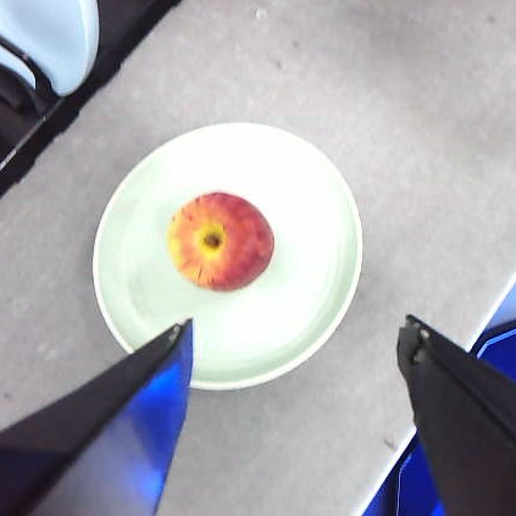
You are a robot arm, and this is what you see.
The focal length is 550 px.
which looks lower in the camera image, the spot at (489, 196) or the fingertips the fingertips
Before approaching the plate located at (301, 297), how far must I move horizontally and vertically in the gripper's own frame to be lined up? 0.1 in to the right and 4.9 in down
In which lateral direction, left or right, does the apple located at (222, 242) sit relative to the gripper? left
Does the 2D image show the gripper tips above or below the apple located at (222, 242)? below
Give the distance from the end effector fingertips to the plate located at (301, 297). 11.1 in
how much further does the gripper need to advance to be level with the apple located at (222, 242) 9.2 in
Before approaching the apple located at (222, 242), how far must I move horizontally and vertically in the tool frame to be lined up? 2.0 in to the left and 2.8 in down
